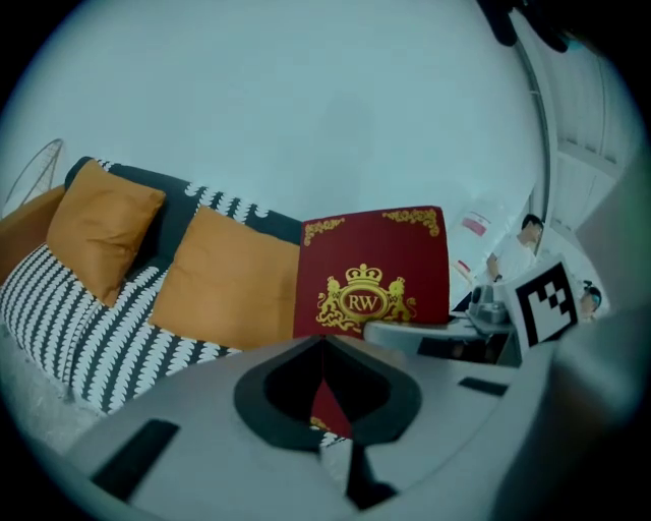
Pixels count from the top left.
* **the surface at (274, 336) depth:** 359 millimetres
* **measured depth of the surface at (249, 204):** 483 millimetres
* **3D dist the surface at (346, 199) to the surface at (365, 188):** 91 millimetres
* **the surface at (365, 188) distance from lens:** 566 millimetres
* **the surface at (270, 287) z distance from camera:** 394 millimetres
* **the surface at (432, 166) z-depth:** 549 millimetres
